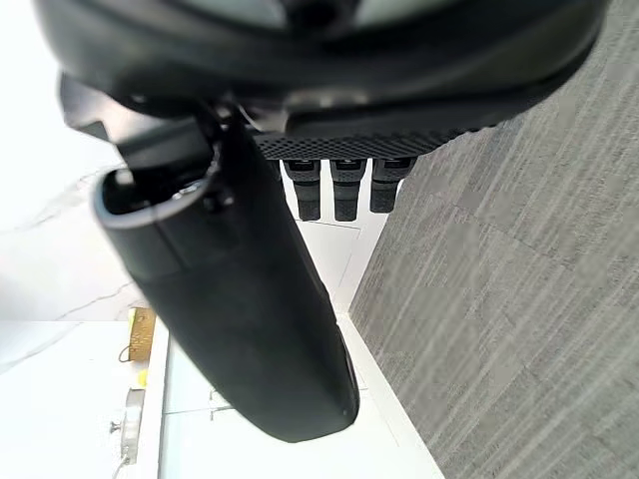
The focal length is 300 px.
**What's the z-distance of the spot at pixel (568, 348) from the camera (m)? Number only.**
0.604

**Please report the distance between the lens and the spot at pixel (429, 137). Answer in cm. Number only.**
7.9

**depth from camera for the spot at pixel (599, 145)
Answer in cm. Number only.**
59.4

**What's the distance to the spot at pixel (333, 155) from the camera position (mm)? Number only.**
96

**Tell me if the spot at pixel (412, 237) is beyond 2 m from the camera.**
Nope.

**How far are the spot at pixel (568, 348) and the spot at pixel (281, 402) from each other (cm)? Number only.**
76.0

